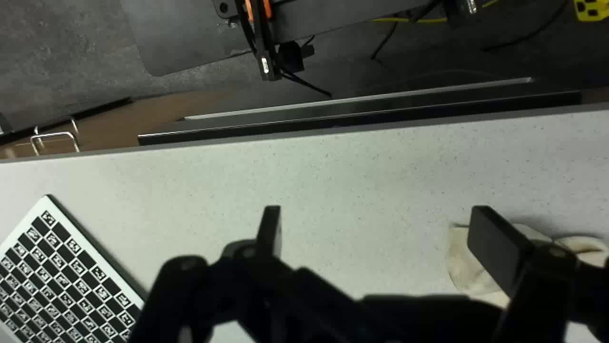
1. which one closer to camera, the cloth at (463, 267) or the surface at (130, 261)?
the cloth at (463, 267)
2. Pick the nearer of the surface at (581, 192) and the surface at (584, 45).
the surface at (581, 192)
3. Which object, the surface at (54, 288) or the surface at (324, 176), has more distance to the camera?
the surface at (54, 288)
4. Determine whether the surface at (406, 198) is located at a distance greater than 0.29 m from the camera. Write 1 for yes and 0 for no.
1
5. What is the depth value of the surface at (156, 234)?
approx. 0.543 m
